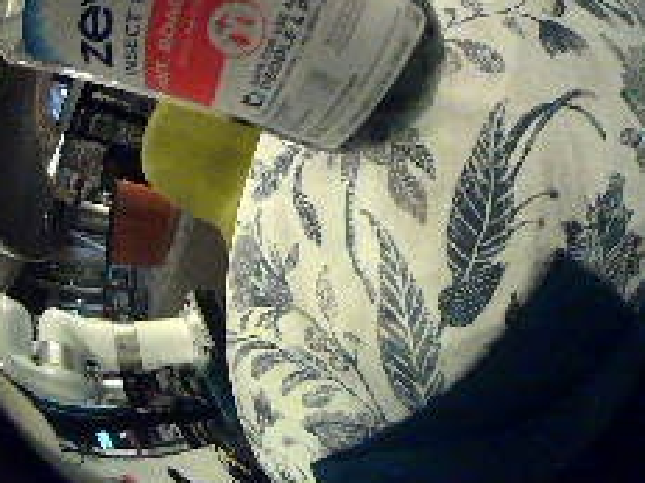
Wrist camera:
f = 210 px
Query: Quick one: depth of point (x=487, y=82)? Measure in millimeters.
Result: 71 millimeters
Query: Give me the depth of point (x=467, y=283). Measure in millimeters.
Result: 89 millimeters
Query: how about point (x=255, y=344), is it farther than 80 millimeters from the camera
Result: yes
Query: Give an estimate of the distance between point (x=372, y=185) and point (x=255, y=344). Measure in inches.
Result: 6.4 inches
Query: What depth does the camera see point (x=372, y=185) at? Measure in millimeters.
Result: 118 millimeters
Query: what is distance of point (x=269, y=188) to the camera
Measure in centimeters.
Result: 17.0 centimeters
